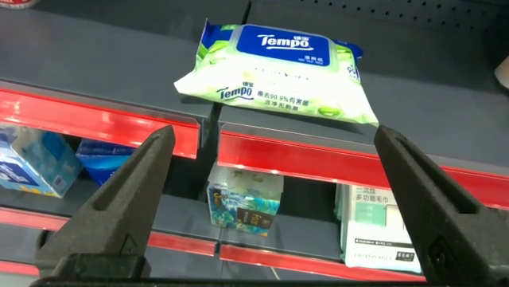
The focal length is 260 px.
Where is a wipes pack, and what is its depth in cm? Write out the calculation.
Pixel: (273, 68)
Opposite edges: (194, 58), (361, 81)
Size in the image = √((361 - 194)² + (81 - 58)²) = 169 px
Actual size ≈ 18.0 cm
Depth = focal length × actual size / size in the image = 260 × 18.0 / 169 = 27.7 cm
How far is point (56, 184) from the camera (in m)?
0.593
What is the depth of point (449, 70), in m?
0.374
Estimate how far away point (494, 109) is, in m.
0.332
